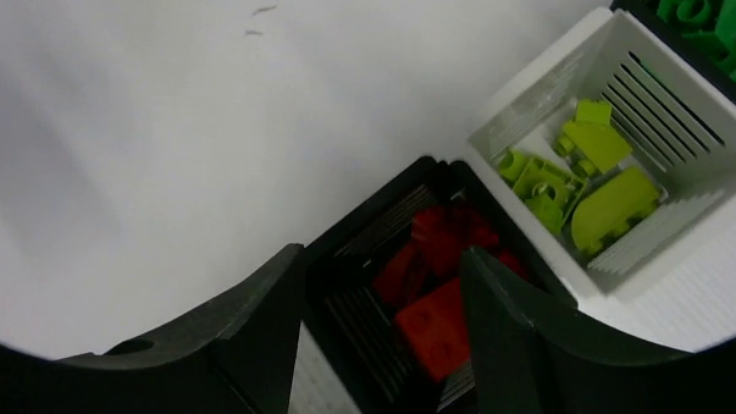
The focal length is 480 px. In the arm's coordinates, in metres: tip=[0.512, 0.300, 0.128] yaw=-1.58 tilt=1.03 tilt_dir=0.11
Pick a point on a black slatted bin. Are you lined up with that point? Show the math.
Black slatted bin: pixel (404, 406)
Spot straight below the gripper: (422, 258)
Gap right in the picture ≈ -0.001 m
Gap up in the picture ≈ -0.058 m
Picture right, in the arm's axes = (cos(yaw), sin(yaw)) = (cos(-1.58), sin(-1.58)) = (-0.009, -1.000)
Picture up, in the arm's axes = (-sin(yaw), cos(yaw)) = (1.000, -0.009)
Move = gap right * picture right + gap up * picture up = -0.001 * (-0.009, -1.000) + (-0.058) * (1.000, -0.009) = (-0.058, 0.002) m
New position = tip + move = (0.512, 0.300) + (-0.058, 0.002) = (0.454, 0.302) m
Distance to move = sqrt((-0.058)^2 + 0.002^2) = 0.058 m
Lined up (within 0.02 m)? 0.058 >= 0.02, so no
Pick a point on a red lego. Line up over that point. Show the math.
Red lego: pixel (432, 323)
Spot straight below the gripper: (422, 258)
Gap right in the picture ≈ 0.008 m
Gap up in the picture ≈ -0.028 m
Picture right, in the arm's axes = (cos(yaw), sin(yaw)) = (cos(-1.58), sin(-1.58)) = (-0.009, -1.000)
Picture up, in the arm's axes = (-sin(yaw), cos(yaw)) = (1.000, -0.009)
Move = gap right * picture right + gap up * picture up = 0.008 * (-0.009, -1.000) + (-0.028) * (1.000, -0.009) = (-0.028, -0.008) m
New position = tip + move = (0.512, 0.300) + (-0.028, -0.008) = (0.484, 0.292) m
Distance to move = sqrt((-0.028)^2 + (-0.008)^2) = 0.029 m
Lined up already (within 0.02 m)? 0.029 >= 0.02, so no
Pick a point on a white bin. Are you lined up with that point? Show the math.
White bin: pixel (697, 145)
Spot straight below the gripper: (422, 258)
Gap right in the picture ≈ 0.119 m
Gap up in the picture ≈ 0.043 m
Picture right, in the arm's axes = (cos(yaw), sin(yaw)) = (cos(-1.58), sin(-1.58)) = (-0.009, -1.000)
Picture up, in the arm's axes = (-sin(yaw), cos(yaw)) = (1.000, -0.009)
Move = gap right * picture right + gap up * picture up = 0.119 * (-0.009, -1.000) + 0.043 * (1.000, -0.009) = (0.042, -0.119) m
New position = tip + move = (0.512, 0.300) + (0.042, -0.119) = (0.554, 0.181) m
Distance to move = sqrt(0.042^2 + (-0.119)^2) = 0.126 m
Lined up (within 0.02 m)? 0.126 >= 0.02, so no
